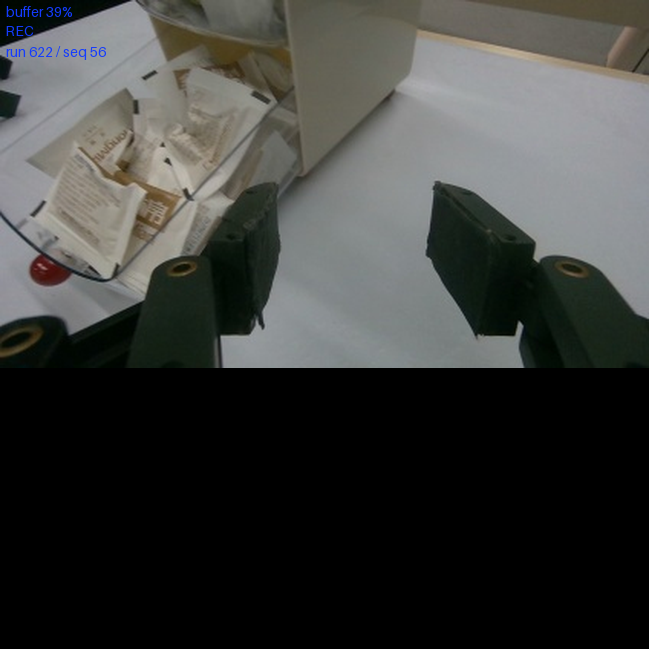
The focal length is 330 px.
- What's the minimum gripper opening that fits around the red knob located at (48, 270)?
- 11 mm
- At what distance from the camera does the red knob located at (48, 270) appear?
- 157 mm
